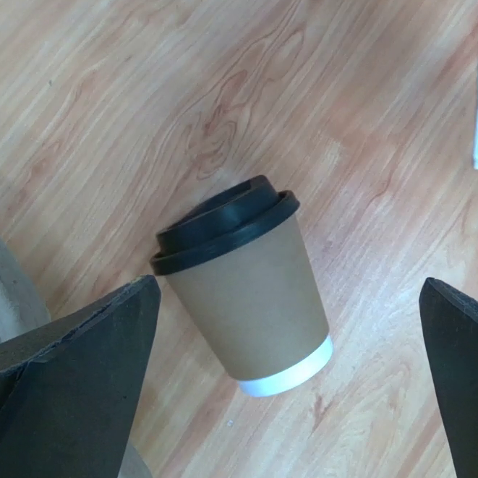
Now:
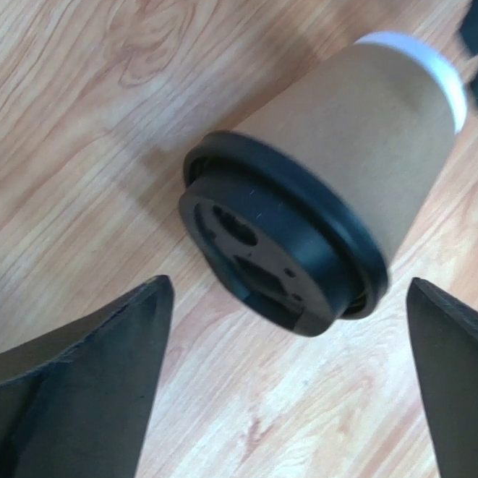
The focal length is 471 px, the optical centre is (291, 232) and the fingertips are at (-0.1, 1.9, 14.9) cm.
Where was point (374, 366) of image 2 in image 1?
[409, 352]
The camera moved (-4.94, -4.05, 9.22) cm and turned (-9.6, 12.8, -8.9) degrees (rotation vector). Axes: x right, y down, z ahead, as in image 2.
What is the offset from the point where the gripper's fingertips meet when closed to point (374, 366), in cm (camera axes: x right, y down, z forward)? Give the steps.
Match in image 1: (409, 352)
Lens distortion: small
With the camera's turn undone = (409, 352) rotated by (9.6, -12.8, 8.9) degrees = (287, 276)
Shift in y = 276 - 366 = -90 px
Pixels from centre = 276 - 232 = 44 px
Depth = (focal length * move down - pixels from centre * move ahead) / shift = (471 * (-4.05) - 44 * 9.22) / (-90) = (-1907.55 - 405.68) / (-90) = -2313.23 / (-90) = 25.7 cm
Right of the camera = (x - centre x) * depth / focal length = (374 - 291) * 25.7 / 471 = 4.5 cm
Down from the camera = (y - centre y) * depth / focal length = (366 - 232) * 25.7 / 471 = 7.3 cm
From the fingertips = (right, down, depth) - fingertips = (4.5, 7.3, 25.7) - (-0.1, 1.9, 14.9) = (4.6, 5.4, 10.8) cm
Between the fingers? no
